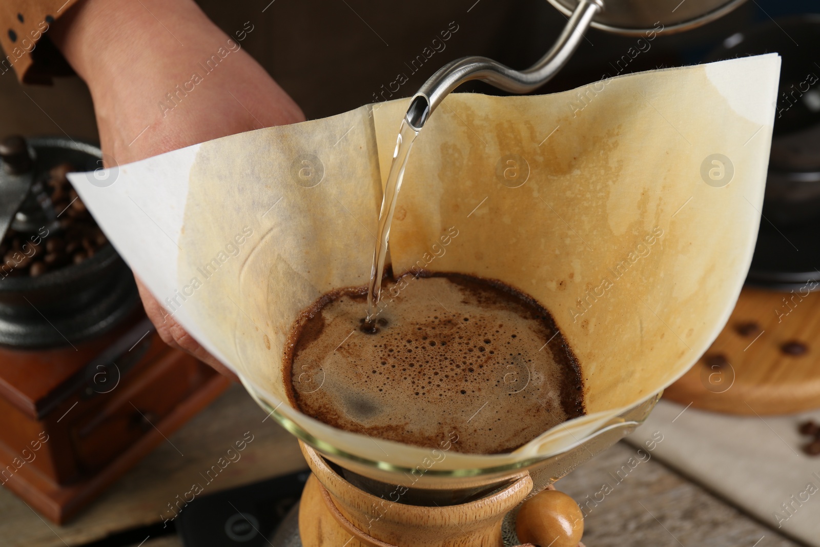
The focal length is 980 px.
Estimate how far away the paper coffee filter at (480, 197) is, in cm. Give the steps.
Opposite edges: (70, 179), (775, 90)
Real size: about 21.8 cm
Size in the image = sqrt((775 - 70)^2 + (179 - 90)^2) = 711 px
Distance from the camera = focal length * real size / size in the image = 980 * 21.8 / 711 = 30.0 cm
